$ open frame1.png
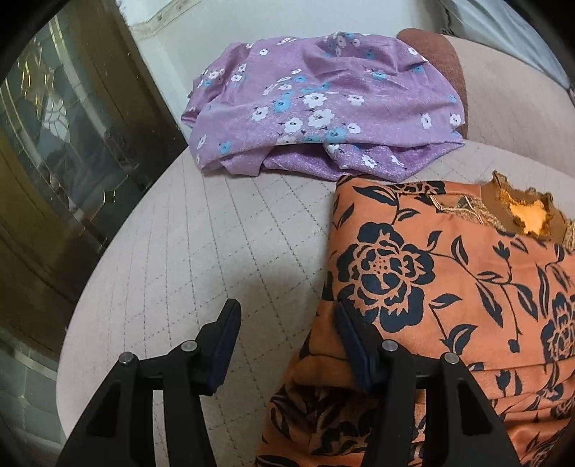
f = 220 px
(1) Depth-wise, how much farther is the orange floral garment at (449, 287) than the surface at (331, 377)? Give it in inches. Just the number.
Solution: 0.9
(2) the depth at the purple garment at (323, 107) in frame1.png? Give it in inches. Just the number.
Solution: 8.2
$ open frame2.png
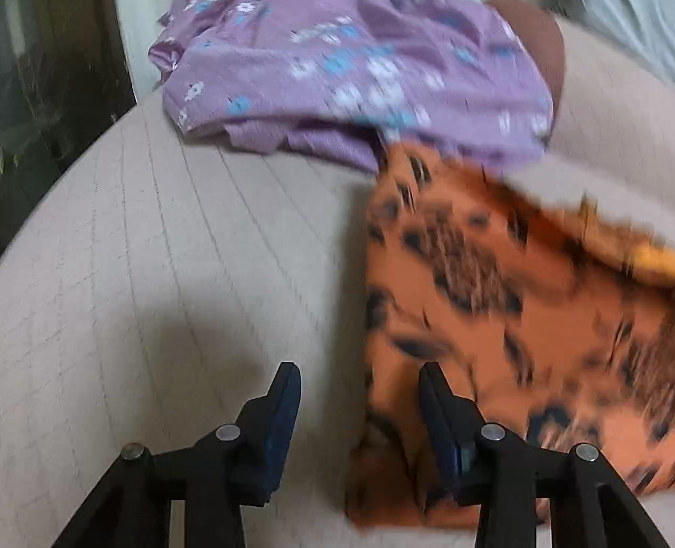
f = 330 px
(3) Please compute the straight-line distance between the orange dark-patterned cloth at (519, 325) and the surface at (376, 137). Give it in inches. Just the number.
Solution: 8.1
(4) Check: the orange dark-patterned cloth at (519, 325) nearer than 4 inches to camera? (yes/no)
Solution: no
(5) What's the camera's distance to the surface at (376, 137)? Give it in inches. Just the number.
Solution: 11.1
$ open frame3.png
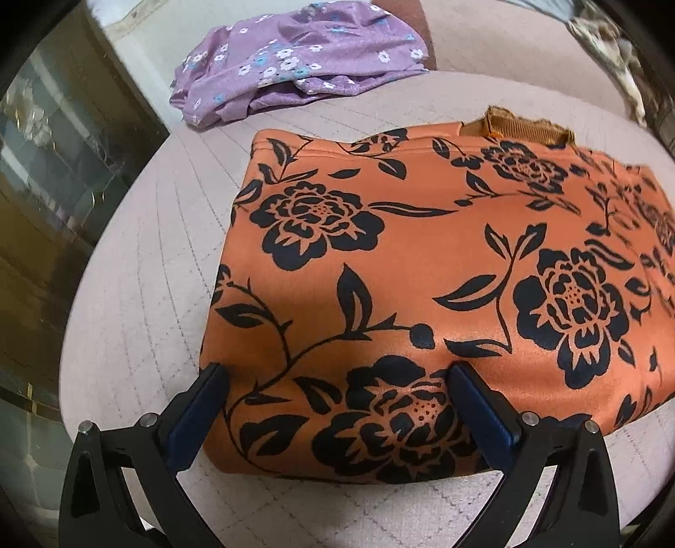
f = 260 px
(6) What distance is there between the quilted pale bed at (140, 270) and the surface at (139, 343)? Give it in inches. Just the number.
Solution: 3.7
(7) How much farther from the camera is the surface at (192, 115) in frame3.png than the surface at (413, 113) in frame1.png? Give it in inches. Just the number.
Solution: 4.9
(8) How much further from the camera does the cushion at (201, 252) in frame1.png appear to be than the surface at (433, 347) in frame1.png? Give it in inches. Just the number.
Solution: 5.3
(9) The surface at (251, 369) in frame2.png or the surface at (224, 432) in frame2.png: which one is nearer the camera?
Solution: surface at (224, 432) in frame2.png
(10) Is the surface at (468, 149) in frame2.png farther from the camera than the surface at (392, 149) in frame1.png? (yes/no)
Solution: yes
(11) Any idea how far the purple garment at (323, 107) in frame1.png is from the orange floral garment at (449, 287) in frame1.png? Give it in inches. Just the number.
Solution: 8.5
